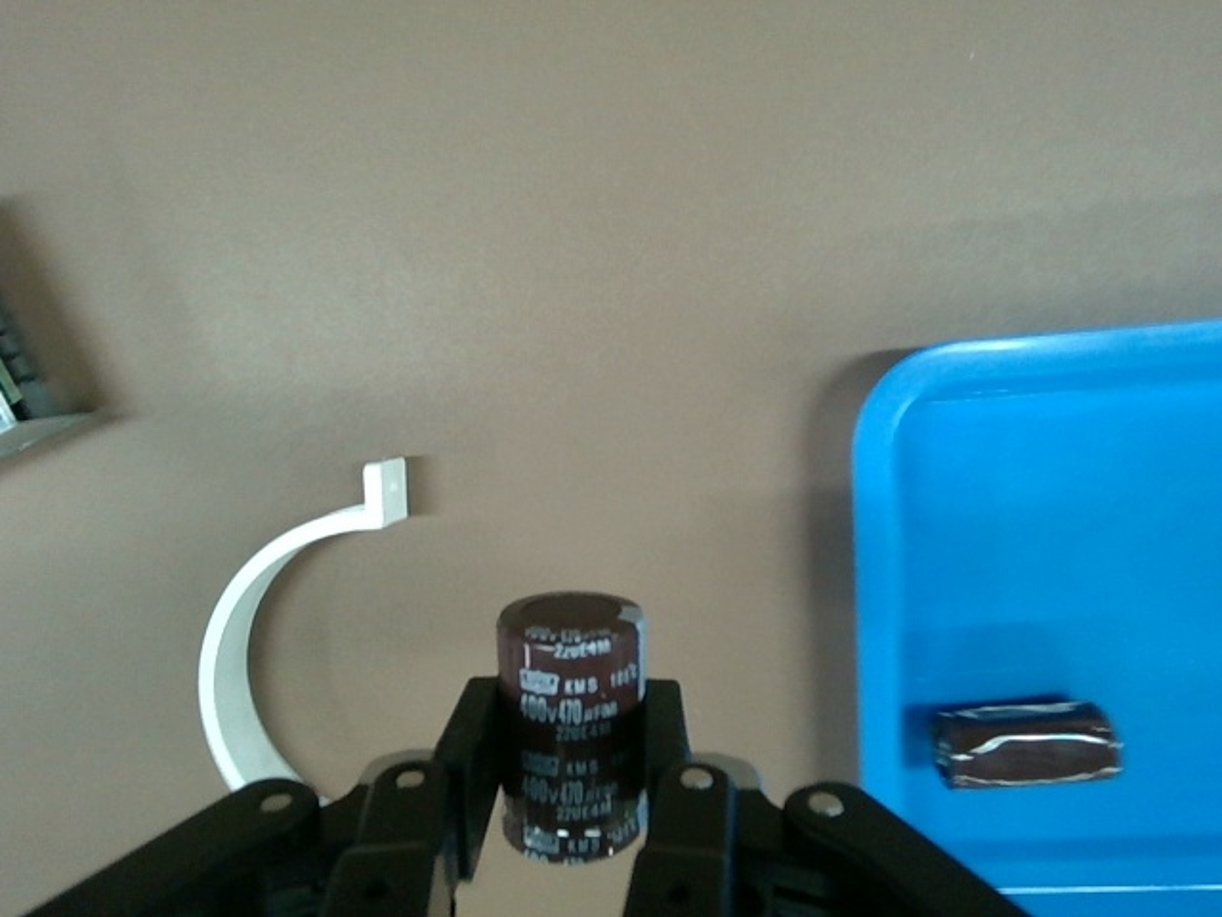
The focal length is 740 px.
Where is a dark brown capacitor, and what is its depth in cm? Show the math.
Pixel: (571, 692)
Opposite edges: (569, 592), (578, 861)
Span in the image = sqrt((578 - 569)**2 + (861 - 592)**2) = 269 px
Actual span ~ 5.0 cm
Depth = focal length * actual span / span in the image = 740 * 5.0 / 269 = 13.8 cm
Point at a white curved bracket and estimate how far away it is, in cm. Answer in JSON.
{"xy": [226, 660], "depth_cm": 30.8}
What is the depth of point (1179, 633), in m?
0.294
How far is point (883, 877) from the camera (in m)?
0.093
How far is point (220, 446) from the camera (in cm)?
31.0
